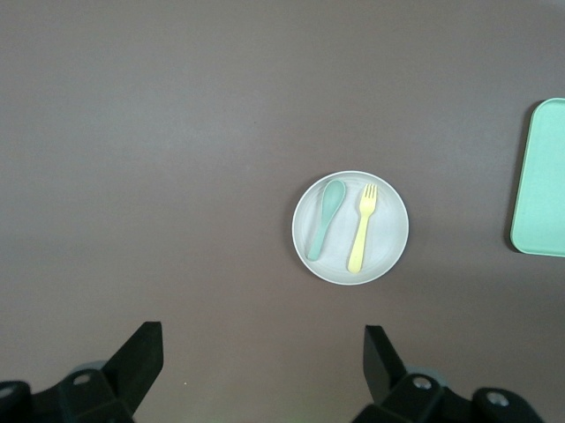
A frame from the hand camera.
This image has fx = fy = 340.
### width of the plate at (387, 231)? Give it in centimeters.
20.1 centimeters

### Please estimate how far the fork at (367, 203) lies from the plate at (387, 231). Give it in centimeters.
6.5 centimeters

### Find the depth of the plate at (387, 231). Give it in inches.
23.9 inches

